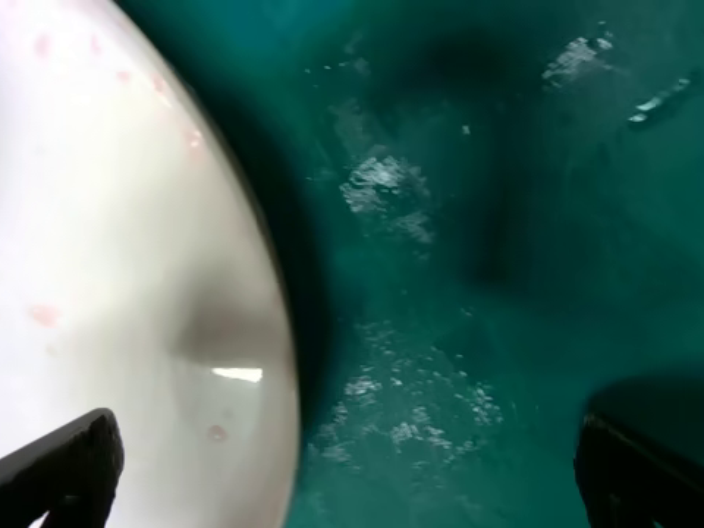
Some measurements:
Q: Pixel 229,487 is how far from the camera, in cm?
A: 11.6 centimeters
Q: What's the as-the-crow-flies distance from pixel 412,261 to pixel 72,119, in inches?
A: 3.1 inches
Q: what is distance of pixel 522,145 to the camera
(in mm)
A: 85 millimeters
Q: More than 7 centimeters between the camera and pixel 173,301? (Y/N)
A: Y
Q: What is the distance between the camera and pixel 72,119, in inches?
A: 4.0 inches
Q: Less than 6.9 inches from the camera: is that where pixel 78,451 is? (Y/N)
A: Y
